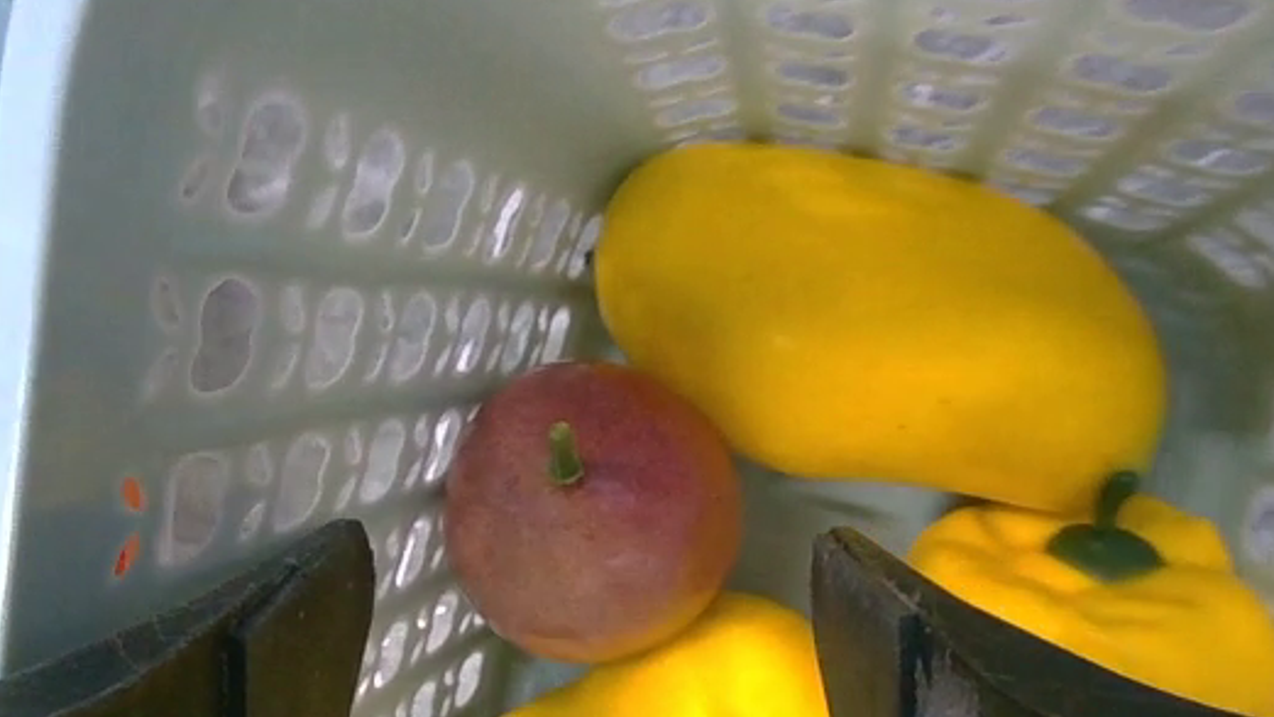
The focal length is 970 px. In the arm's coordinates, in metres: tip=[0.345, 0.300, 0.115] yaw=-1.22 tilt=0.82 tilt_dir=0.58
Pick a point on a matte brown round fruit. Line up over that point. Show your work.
Matte brown round fruit: pixel (590, 488)
Where the gripper would land: (642, 507)
Gap right in the picture ≈ -0.009 m
Gap up in the picture ≈ 0.003 m
Picture right, in the arm's axes = (cos(yaw), sin(yaw)) = (cos(-1.22), sin(-1.22)) = (0.344, -0.939)
Picture up, in the arm's axes = (-sin(yaw), cos(yaw)) = (0.939, 0.344)
Move = gap right * picture right + gap up * picture up = -0.009 * (0.344, -0.939) + 0.003 * (0.939, 0.344) = (0.000, 0.009) m
Target = tip + move = (0.345, 0.300) + (0.000, 0.009) = (0.345, 0.309) m
Length of the move = sqrt(0.000^2 + 0.009^2) = 0.009 m
Lined up before moving (within 0.02 m)? 0.009 < 0.02, so yes
